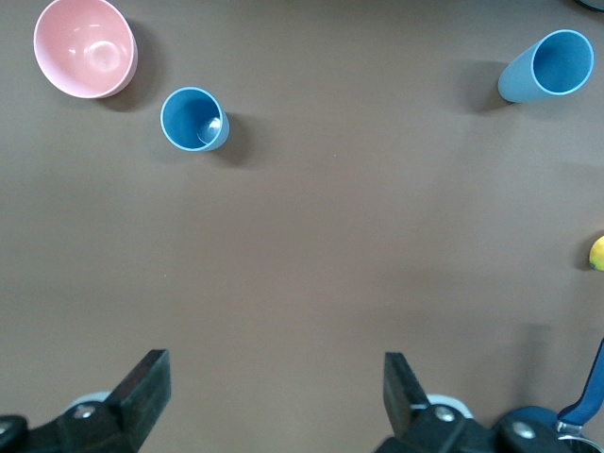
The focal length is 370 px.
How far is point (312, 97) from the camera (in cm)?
55.7
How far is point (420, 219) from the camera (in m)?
0.584
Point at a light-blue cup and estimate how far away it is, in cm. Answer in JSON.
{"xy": [193, 120], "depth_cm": 54.4}
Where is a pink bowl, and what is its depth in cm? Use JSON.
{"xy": [85, 44], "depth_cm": 52.7}
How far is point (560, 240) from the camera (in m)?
0.590
